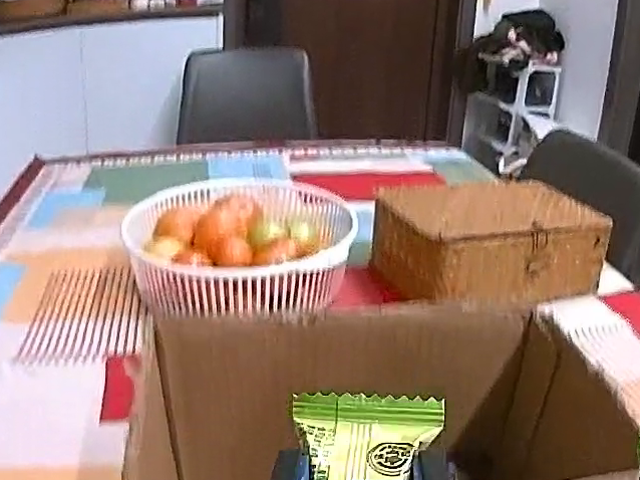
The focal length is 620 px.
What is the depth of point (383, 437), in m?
0.124
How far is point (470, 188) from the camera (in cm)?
74.9
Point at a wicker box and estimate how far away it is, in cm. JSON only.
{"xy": [508, 243], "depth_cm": 62.7}
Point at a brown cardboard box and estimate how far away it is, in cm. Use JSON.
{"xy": [530, 416], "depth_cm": 38.0}
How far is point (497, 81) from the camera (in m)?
2.227
